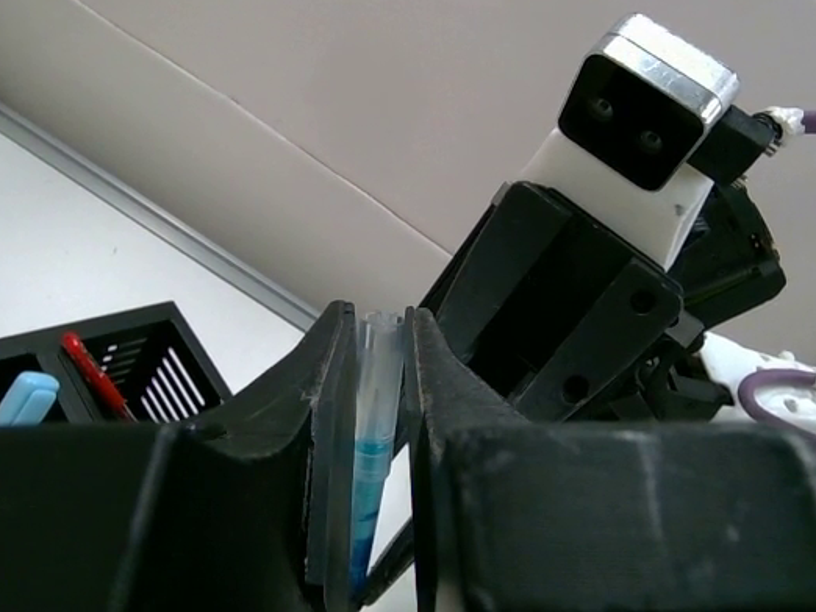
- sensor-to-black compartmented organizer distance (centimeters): 43.9
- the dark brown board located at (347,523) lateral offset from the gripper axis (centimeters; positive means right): not in this picture
